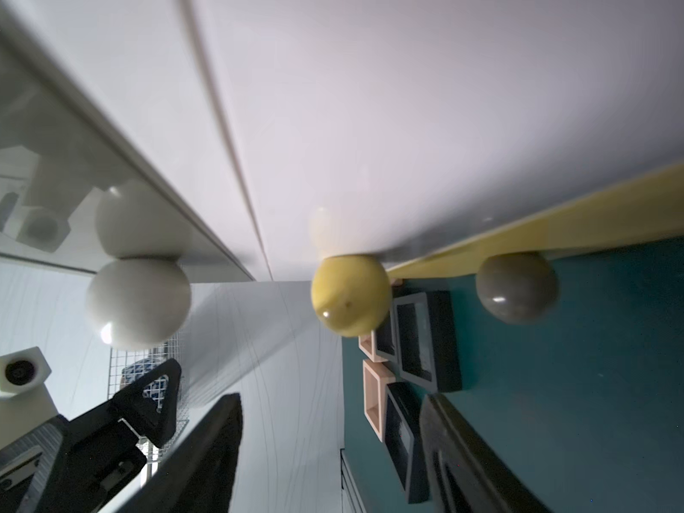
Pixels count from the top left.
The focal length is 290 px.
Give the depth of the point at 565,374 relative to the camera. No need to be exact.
The distance between the lens and the point at 565,374 is 6 in.
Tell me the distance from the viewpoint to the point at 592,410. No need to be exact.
The distance between the lens and the point at 592,410 is 5 in.
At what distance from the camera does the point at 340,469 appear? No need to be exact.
Relative to the camera, the point at 340,469 sits at a depth of 25 in.
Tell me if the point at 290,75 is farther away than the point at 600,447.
No
